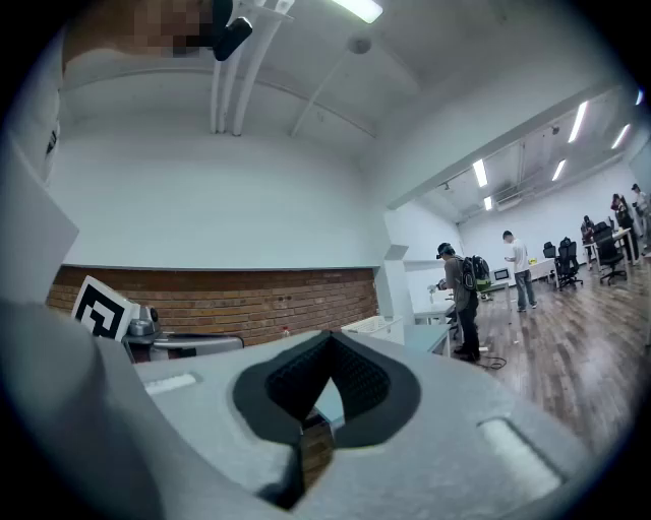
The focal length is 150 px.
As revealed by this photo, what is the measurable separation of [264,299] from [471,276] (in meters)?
2.184

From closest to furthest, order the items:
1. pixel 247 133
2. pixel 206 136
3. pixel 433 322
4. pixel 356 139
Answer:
1. pixel 206 136
2. pixel 247 133
3. pixel 356 139
4. pixel 433 322

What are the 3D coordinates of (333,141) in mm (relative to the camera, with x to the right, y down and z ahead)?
(65, -1588, 1842)

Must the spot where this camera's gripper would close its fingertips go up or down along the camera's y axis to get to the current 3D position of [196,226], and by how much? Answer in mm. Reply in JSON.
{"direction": "up", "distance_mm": 254}

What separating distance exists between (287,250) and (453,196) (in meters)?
4.472

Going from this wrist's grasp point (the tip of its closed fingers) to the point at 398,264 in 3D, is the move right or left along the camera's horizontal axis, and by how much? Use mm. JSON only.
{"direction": "right", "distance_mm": 895}

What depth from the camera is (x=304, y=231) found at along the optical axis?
1.329 metres

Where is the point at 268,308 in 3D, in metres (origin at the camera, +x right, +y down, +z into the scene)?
(-0.467, 0.404, 1.111)

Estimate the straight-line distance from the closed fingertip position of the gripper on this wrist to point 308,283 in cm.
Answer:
127.7

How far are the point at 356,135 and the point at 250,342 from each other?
8.554 ft

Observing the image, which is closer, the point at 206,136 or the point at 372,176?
the point at 206,136

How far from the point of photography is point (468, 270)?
1.457 m

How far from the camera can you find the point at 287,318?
45.91 inches

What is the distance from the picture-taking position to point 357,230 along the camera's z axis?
5.616 ft

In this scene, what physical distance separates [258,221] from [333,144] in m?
1.635

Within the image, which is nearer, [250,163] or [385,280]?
[250,163]

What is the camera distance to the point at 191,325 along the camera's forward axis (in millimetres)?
784

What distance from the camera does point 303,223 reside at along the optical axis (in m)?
1.343

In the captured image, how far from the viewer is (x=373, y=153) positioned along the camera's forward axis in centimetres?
191.2

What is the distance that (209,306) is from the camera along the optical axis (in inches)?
34.89

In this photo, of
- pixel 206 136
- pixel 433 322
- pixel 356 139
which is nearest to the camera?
pixel 206 136

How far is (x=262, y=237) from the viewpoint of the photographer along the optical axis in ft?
3.639

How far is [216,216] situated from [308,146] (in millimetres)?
1449

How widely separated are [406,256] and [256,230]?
1.960 metres

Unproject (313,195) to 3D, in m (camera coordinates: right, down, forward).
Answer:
(-0.149, -0.620, 1.501)

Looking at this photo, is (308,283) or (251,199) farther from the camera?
(308,283)

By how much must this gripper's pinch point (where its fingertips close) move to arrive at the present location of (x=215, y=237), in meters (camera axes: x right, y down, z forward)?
(-0.774, -0.184, 0.812)
